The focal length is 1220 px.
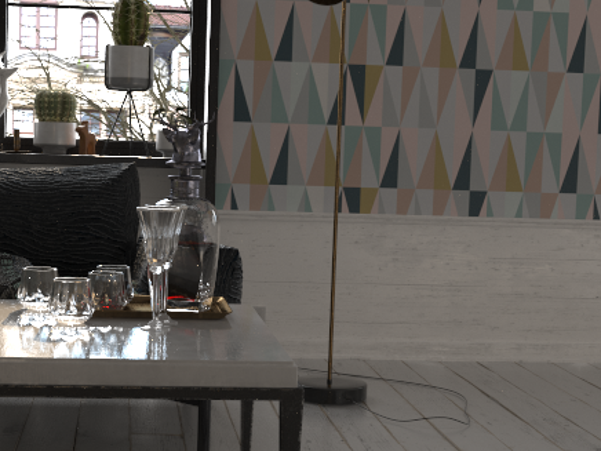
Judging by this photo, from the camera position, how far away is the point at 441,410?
406 centimetres

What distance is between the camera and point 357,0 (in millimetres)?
4910

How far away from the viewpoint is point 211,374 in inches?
76.7

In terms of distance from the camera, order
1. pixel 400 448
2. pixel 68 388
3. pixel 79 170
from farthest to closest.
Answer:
pixel 79 170, pixel 400 448, pixel 68 388

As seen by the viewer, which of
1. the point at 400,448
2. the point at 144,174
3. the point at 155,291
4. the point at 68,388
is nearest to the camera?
the point at 68,388

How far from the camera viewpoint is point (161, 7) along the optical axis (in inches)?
1388

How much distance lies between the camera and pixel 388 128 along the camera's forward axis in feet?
16.3

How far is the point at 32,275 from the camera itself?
2421 millimetres

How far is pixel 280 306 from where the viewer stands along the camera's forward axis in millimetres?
4945

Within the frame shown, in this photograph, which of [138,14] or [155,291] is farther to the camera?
[138,14]

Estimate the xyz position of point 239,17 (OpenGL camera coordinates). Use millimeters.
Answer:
(-245, 824, -4846)

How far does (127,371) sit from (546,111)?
3444 millimetres

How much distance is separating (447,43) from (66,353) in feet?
10.8

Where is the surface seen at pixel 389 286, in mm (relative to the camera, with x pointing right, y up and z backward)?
(361, -248, -5001)

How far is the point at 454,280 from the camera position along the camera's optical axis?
504cm

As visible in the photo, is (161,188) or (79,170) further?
(161,188)

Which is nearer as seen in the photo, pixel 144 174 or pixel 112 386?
pixel 112 386

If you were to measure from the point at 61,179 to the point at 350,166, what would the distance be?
5.03 ft

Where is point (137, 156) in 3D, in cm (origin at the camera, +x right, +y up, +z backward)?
(-68, 28, -502)

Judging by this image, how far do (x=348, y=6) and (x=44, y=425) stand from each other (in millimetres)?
2181

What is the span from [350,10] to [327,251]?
971 millimetres

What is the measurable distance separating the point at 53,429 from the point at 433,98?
86.8 inches

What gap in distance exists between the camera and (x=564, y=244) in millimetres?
5092
